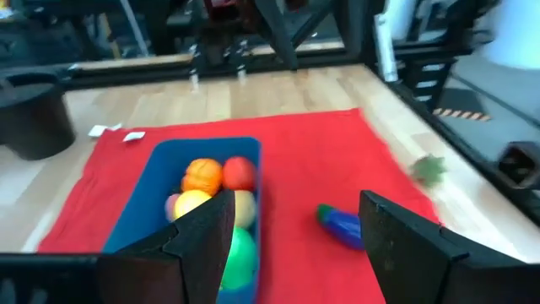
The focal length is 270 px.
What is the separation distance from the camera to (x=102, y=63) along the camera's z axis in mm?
698

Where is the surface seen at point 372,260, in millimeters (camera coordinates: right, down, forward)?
(34, 35, 91)

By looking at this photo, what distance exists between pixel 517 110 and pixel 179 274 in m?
2.776

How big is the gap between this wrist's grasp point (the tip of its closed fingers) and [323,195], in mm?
237

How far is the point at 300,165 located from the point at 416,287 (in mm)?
316

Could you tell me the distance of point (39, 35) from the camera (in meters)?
2.904

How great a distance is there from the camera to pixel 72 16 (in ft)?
2.830

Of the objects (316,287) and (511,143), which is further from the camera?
(511,143)

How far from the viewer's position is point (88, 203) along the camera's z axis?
0.342 m

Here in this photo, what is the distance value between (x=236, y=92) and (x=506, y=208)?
474 millimetres

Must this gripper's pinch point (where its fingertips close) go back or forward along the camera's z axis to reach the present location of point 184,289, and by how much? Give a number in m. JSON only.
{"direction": "back", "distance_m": 0.049}

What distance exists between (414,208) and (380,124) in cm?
18.5

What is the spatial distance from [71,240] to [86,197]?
6.6 cm

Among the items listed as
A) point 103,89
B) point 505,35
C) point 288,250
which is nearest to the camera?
point 288,250

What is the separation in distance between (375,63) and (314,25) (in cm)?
17.8

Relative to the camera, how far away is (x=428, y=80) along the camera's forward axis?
0.704 meters

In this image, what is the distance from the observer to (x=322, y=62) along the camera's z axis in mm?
662

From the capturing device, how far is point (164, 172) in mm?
327

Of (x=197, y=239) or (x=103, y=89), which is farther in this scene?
(x=103, y=89)

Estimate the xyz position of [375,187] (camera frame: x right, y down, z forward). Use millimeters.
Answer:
(131, 41, 347)

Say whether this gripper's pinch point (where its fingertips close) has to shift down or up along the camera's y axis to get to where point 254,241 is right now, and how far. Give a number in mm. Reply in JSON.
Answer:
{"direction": "down", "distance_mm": 63}

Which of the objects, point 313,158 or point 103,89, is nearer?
point 313,158

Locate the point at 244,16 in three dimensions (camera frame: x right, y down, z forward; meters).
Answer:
(-0.027, -0.133, 0.260)

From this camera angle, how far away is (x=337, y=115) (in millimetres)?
485

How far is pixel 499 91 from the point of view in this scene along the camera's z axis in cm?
230.4

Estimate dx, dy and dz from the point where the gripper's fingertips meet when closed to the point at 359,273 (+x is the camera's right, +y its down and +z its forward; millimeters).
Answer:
(72, 93, 148)

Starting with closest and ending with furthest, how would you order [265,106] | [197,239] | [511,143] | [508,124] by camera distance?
[197,239], [511,143], [265,106], [508,124]
